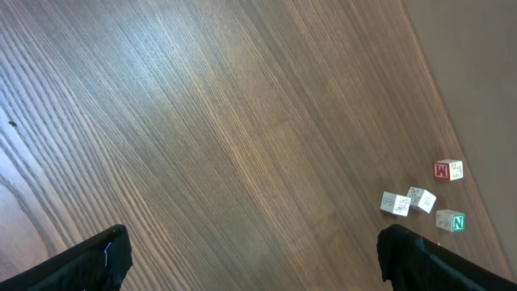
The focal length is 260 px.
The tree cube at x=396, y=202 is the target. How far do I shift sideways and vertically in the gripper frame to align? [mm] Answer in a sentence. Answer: In the gripper's own frame, pointing the fingers straight at the tree cube at x=396, y=202 calls for a shift of 214 millimetres right and 187 millimetres down.
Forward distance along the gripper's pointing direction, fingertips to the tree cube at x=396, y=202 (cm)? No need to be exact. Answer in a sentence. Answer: Measured along the approach axis, the fingertips are short of the tree cube at x=396, y=202 by 26 centimetres.
